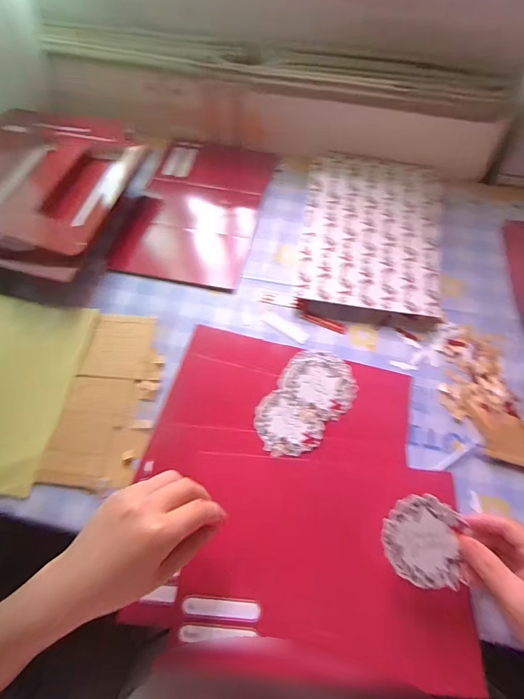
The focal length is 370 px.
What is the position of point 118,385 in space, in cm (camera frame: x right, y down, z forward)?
(-16.0, 4.0, 41.7)

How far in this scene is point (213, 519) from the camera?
0.300 metres

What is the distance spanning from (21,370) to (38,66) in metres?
0.472

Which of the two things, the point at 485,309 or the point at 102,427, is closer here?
the point at 102,427

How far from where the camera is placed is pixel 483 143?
1.784 feet

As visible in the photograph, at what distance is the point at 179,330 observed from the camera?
451mm

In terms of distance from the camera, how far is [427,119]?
21.90 inches

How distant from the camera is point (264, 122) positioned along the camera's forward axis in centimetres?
58.7

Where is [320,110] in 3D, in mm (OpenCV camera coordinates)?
(89, -365, 571)

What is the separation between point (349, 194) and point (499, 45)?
261 millimetres

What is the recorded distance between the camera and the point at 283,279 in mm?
486

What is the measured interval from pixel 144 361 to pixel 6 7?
0.530 metres

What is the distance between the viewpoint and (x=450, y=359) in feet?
1.434

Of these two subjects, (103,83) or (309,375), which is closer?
(309,375)

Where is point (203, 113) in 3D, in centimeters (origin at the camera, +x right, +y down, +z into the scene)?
(-9.0, -36.4, 57.8)

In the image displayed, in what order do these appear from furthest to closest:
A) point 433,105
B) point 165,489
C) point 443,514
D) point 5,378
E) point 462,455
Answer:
point 433,105 → point 5,378 → point 462,455 → point 443,514 → point 165,489

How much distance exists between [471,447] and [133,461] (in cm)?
34.6

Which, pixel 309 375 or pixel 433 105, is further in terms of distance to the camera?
pixel 433 105

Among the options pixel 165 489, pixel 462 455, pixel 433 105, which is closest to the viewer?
pixel 165 489

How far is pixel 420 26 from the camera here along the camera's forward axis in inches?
20.50

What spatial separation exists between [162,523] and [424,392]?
307 mm

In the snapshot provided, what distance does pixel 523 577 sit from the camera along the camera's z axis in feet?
0.937

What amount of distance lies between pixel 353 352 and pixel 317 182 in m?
0.274
